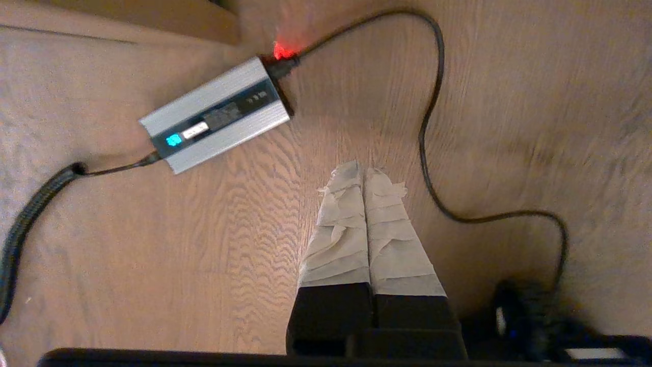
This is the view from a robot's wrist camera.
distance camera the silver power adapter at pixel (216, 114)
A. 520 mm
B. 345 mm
A
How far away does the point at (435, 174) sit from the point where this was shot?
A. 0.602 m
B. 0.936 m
A
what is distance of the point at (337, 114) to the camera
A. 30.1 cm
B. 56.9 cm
B
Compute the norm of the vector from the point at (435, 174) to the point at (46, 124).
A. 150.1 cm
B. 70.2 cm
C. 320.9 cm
B
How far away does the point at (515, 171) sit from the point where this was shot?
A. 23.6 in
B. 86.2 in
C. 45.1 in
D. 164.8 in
A
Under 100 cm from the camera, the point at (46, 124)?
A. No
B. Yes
B
